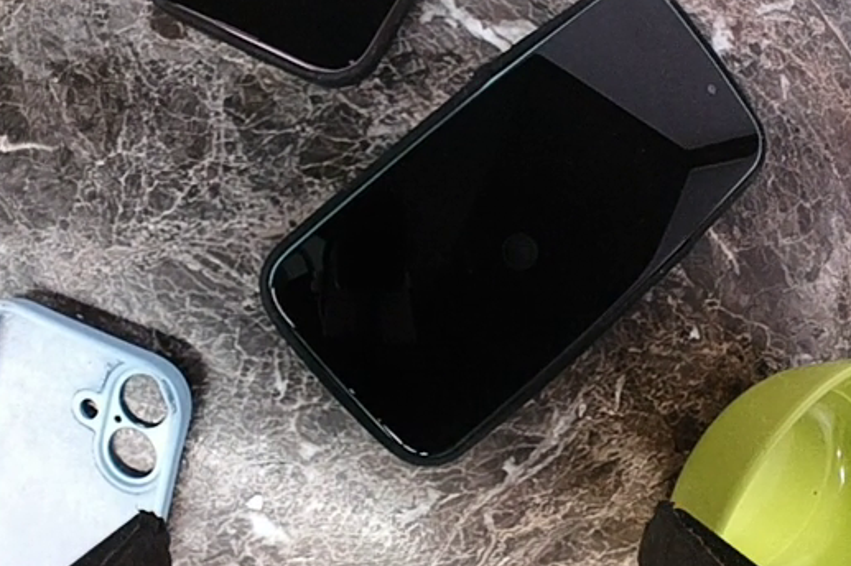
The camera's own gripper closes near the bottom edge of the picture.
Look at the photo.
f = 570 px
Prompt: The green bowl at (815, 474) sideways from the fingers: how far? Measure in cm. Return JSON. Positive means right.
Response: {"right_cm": 14.5}

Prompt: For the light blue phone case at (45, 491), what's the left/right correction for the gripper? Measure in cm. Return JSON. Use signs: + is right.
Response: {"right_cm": -11.9}

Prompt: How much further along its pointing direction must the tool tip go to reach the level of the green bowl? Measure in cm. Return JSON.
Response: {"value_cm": 4.7}

